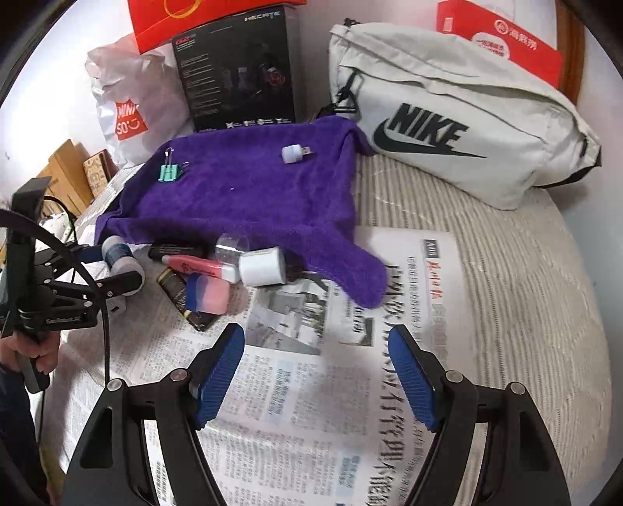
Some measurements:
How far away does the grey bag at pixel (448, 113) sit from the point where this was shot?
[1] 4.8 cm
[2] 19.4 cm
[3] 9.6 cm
[2]
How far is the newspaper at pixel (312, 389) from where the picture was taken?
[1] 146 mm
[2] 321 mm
[1]
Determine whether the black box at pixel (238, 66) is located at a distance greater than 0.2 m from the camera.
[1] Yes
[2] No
[1]
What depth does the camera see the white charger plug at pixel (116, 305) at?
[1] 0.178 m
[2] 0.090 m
[1]
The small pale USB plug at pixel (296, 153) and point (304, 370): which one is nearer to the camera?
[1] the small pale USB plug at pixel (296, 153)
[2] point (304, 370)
[2]
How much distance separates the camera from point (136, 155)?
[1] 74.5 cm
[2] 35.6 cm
[2]
